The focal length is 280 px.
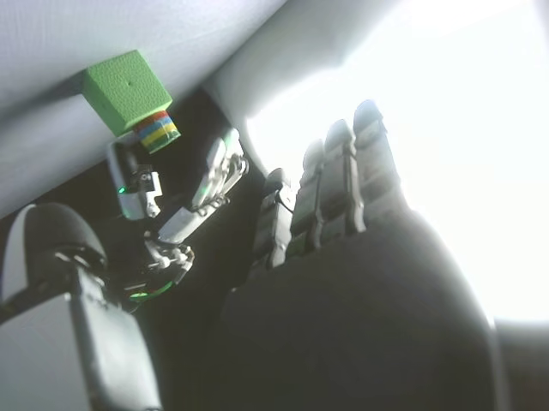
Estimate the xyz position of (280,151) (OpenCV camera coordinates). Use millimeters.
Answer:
(-33, -175, 737)

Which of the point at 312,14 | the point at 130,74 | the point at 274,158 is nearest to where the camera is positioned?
the point at 130,74

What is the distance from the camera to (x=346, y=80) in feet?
1.95

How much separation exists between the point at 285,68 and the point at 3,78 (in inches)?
20.25

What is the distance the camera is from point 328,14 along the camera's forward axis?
0.54 m

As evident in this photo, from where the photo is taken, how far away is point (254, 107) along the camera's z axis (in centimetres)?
69.6

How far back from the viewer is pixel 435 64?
52.4 centimetres

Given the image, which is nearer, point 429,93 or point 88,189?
point 429,93

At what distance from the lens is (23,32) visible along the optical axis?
0.577 ft

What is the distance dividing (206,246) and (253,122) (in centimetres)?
40.2

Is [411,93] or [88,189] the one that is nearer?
[411,93]

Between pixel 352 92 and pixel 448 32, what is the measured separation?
7.58 inches

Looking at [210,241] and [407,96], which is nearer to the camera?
[407,96]

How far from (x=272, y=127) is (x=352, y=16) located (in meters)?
0.29

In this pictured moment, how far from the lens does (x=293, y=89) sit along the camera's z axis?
64.0 centimetres

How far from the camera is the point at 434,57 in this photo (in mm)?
519

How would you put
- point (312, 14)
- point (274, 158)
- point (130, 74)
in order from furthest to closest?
point (274, 158)
point (312, 14)
point (130, 74)

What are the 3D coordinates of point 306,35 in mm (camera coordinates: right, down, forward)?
(26, -373, 573)

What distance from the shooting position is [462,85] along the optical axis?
0.52m

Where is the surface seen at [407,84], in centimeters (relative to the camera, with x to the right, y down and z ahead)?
(22.4, -26.6, 55.7)

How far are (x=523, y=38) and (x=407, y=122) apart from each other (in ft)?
0.73

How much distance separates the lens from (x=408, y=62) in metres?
0.54

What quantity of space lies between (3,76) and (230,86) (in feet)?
1.76
